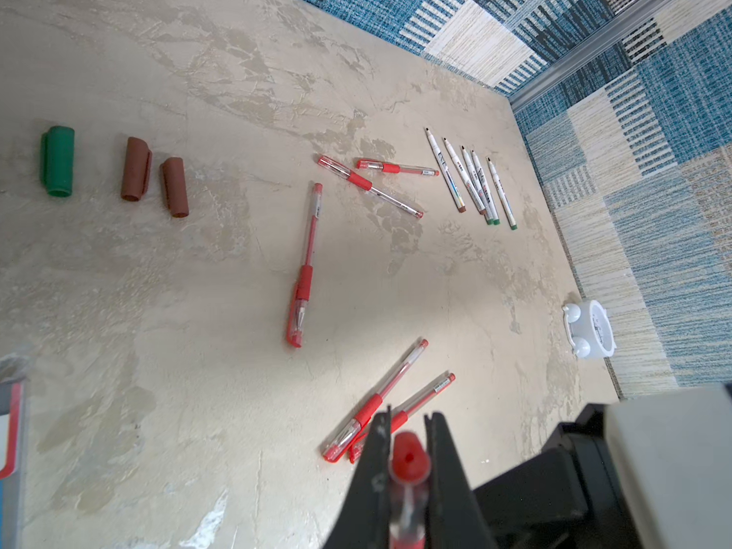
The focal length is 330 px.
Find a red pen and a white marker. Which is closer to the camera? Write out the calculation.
Red pen: at (303, 289), depth ≈ 28.7 cm
White marker: at (496, 180), depth ≈ 61.3 cm
Depths: 28.7 < 61.3
Closer: red pen
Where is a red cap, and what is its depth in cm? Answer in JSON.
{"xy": [411, 459], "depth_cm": 7.7}
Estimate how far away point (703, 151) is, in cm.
60.7
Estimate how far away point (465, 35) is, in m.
0.60
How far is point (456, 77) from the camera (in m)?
0.65
